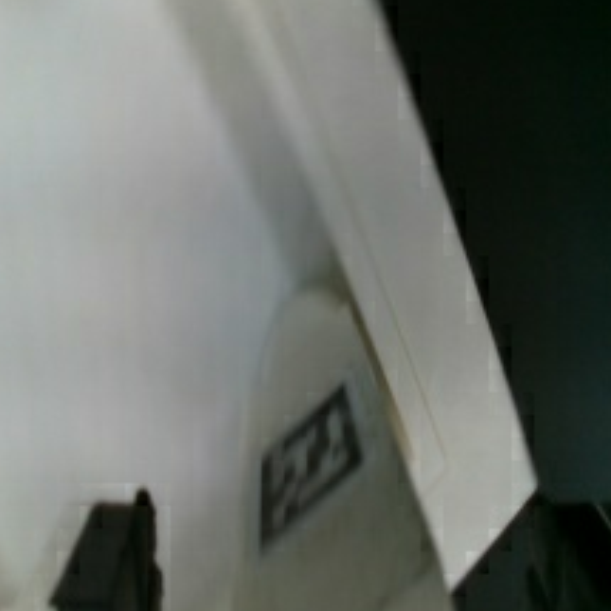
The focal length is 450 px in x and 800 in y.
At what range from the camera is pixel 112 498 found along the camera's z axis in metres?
0.147

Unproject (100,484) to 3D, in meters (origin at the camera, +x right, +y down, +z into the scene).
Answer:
(-0.066, 0.032, 0.146)

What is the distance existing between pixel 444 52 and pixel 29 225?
0.410ft

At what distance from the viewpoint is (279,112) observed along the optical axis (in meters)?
0.131

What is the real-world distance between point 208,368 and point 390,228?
0.063 m

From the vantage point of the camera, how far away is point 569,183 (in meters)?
0.145

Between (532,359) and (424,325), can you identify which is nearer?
(424,325)

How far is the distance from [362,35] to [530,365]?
0.092 metres

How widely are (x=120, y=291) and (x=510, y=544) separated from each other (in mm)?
142

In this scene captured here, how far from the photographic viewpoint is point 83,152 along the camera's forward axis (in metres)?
0.128

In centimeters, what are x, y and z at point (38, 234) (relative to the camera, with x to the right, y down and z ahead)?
(-7.7, -1.2, 13.1)

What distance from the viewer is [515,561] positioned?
6.48 inches

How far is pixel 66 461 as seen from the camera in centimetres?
14.4

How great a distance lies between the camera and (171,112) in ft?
0.422

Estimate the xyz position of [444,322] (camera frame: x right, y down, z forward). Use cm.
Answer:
(3.8, 0.3, 12.1)

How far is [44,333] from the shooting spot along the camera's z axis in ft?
0.447

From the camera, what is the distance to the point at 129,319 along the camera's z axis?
0.138 m

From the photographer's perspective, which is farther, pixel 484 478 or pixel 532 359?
pixel 532 359

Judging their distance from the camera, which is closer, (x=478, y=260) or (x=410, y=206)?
(x=410, y=206)

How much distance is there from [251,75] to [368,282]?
0.157 ft
